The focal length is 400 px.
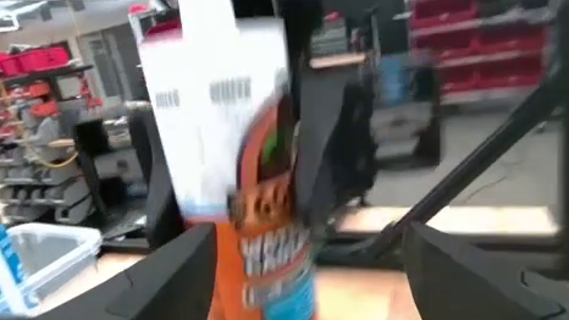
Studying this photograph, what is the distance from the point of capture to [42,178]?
271.1 centimetres

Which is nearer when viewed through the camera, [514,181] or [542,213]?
[542,213]

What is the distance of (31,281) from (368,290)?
1.212 feet

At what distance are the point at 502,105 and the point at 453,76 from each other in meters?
0.548

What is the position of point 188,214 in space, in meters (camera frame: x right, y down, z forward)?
(-0.034, 0.019, 0.140)

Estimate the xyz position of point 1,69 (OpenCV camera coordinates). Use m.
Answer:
(-1.841, -0.592, 2.533)

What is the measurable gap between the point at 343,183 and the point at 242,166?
59 mm

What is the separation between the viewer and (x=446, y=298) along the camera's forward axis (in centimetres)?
8.4

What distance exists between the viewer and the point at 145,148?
17.9 cm

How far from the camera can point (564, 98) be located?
1.254 ft

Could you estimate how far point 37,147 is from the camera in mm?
2600

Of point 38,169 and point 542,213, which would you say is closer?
point 542,213

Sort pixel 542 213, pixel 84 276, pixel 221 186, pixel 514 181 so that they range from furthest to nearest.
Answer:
pixel 514 181
pixel 542 213
pixel 84 276
pixel 221 186

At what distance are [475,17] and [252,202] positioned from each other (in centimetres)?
435.2

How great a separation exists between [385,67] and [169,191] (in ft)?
0.369

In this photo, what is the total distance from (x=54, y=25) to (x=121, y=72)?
3.036 feet

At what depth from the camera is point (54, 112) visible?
2631mm

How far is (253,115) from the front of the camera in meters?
0.136

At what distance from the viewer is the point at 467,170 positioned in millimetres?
441

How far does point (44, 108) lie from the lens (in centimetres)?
262.2

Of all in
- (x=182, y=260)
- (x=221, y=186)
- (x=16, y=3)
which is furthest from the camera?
(x=16, y=3)

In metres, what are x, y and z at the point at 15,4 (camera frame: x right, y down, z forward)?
(-3.173, -1.833, 4.611)
